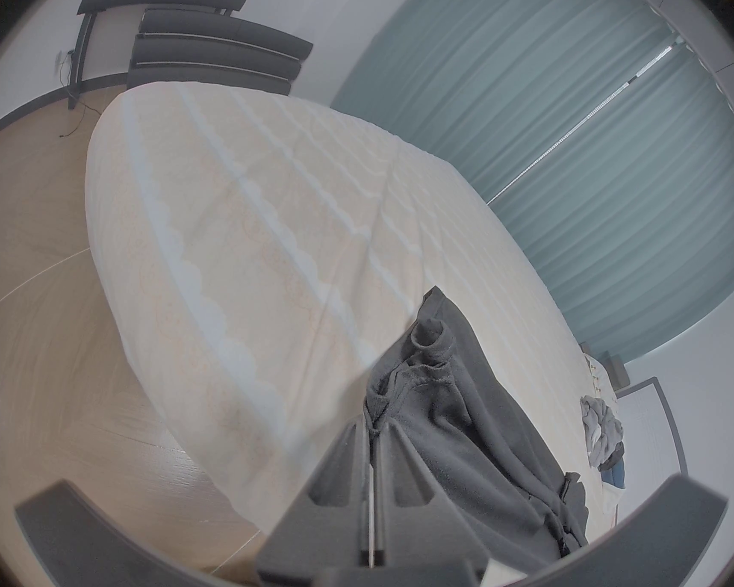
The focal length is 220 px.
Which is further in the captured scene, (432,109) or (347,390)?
(432,109)

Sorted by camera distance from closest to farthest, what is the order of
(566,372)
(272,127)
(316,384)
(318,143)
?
(316,384) < (272,127) < (318,143) < (566,372)

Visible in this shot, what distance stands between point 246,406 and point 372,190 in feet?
0.925

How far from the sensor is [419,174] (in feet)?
1.683

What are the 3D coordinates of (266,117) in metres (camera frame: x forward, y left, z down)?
(0.245, 0.138, -0.245)

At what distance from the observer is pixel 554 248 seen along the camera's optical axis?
4.026 ft

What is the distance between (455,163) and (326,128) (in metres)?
1.435

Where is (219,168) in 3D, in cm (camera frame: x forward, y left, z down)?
(15.8, 12.8, -11.1)

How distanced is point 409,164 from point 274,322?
0.551m

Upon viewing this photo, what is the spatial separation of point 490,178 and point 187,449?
178.4 cm

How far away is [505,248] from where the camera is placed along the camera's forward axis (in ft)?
2.379

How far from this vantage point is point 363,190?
0.907ft

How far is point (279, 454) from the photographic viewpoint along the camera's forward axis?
0.091 meters

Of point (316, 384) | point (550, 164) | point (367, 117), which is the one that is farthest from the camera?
point (367, 117)

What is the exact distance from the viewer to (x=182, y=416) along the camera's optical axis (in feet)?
0.252

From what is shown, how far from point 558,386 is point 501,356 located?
318 millimetres

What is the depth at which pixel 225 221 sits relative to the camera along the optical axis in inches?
5.46

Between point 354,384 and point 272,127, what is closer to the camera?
point 354,384

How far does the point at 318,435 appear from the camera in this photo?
0.104m

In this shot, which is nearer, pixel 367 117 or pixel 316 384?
pixel 316 384

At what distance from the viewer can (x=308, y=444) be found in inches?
3.90

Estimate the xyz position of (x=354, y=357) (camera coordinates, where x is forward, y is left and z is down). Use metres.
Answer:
(0.144, 0.008, 0.042)

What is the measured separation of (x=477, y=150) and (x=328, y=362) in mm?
1743
